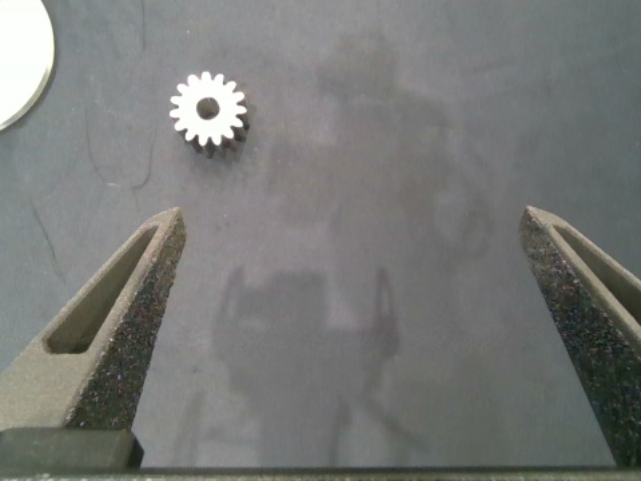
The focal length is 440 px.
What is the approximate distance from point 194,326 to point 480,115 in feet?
0.860

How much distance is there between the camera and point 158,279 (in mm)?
104

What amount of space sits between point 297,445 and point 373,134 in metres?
0.231

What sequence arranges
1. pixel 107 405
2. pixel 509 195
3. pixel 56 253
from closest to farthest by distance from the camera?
pixel 107 405 < pixel 56 253 < pixel 509 195

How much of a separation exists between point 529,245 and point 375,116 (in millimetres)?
222

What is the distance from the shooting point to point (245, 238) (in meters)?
0.310

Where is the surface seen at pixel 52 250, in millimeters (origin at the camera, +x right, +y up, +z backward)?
(-189, -7, -300)

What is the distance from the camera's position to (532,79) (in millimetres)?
335

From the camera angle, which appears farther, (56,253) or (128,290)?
(56,253)

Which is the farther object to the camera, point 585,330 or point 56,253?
point 56,253

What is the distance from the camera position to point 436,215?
0.322m

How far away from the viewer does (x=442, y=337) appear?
0.317 m

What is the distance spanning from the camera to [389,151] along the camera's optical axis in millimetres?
322

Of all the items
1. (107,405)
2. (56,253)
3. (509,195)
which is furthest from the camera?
(509,195)

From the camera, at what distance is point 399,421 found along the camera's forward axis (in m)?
0.311

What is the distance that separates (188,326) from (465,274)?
0.203 meters

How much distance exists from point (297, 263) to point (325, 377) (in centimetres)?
8.3

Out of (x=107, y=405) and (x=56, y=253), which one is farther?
(x=56, y=253)

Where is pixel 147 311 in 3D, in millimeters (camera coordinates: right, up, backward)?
(-39, -16, -97)

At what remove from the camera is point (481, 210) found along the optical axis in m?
0.325

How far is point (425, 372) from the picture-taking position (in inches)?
12.37

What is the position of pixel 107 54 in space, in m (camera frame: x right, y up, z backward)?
(-0.155, 0.136, -0.311)

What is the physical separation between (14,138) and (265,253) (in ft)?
0.647
